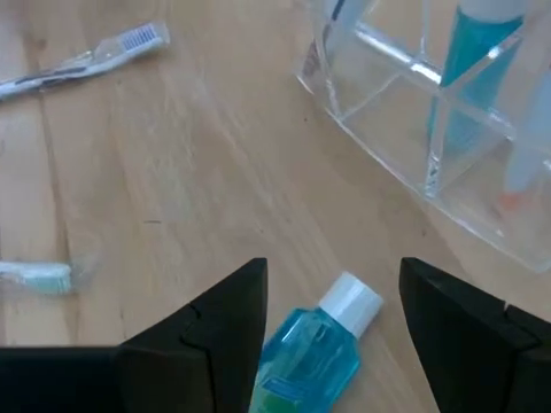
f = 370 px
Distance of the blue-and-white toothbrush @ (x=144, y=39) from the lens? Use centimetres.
About 27.2 cm.
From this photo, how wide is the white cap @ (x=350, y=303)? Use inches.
That'd be about 0.8 in.
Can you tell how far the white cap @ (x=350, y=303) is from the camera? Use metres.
It's 0.154 m away.
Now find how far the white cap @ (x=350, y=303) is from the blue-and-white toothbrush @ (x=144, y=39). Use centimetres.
24.3 cm
